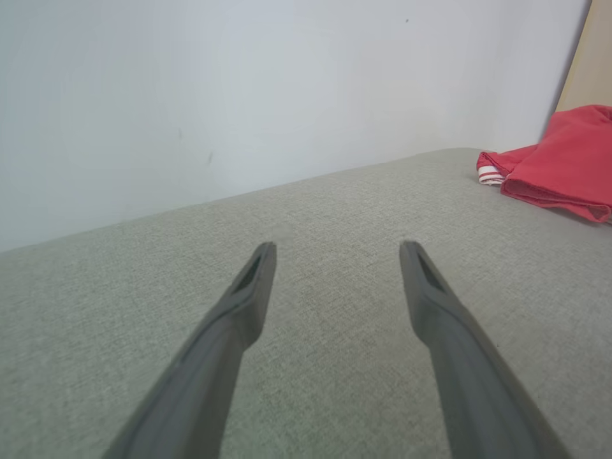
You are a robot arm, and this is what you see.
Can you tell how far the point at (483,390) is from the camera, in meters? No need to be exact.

0.06 meters

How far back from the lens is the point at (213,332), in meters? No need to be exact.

0.07 meters

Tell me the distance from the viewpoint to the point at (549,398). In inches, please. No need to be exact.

5 inches

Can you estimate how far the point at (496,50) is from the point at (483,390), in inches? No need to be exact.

37 inches

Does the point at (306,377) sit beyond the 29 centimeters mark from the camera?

no

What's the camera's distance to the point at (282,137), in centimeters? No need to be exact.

50 centimeters

